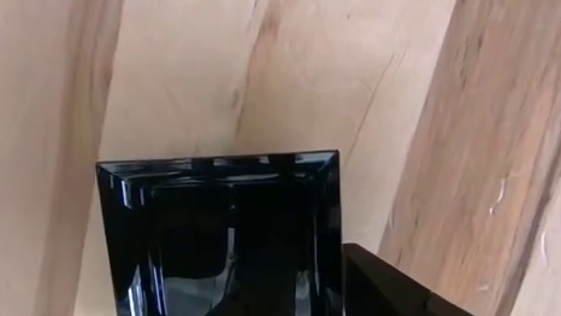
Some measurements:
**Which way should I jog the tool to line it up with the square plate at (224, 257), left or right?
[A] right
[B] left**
B

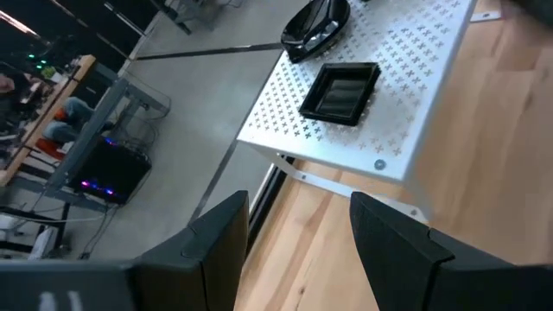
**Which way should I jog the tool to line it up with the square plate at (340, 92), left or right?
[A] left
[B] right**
B

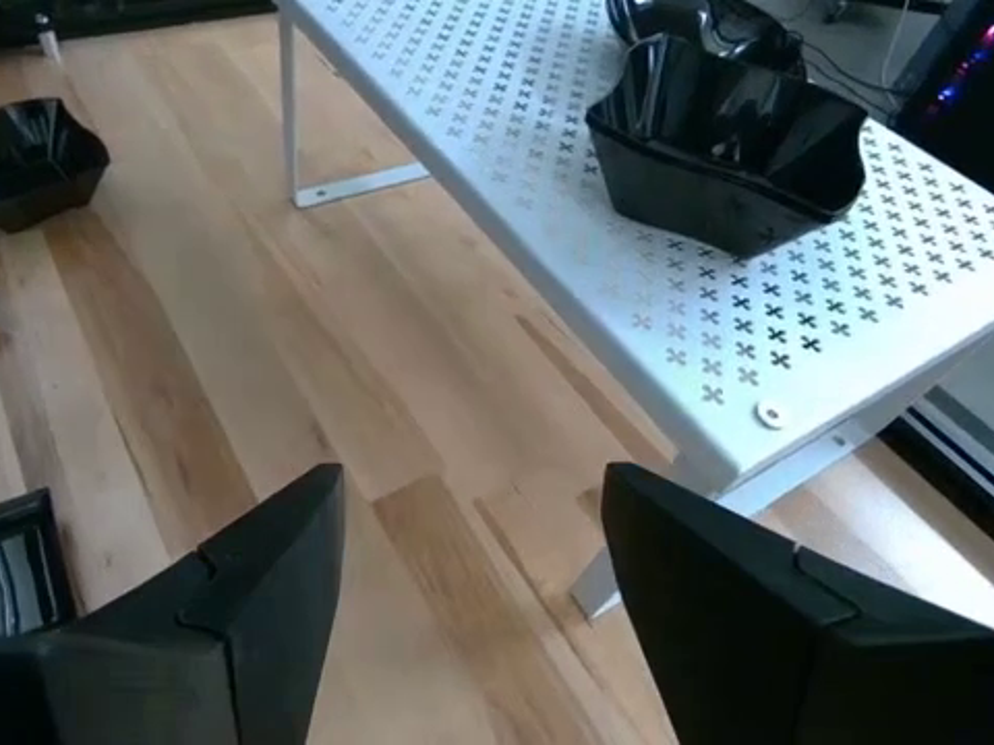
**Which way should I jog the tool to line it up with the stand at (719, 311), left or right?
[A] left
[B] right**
B

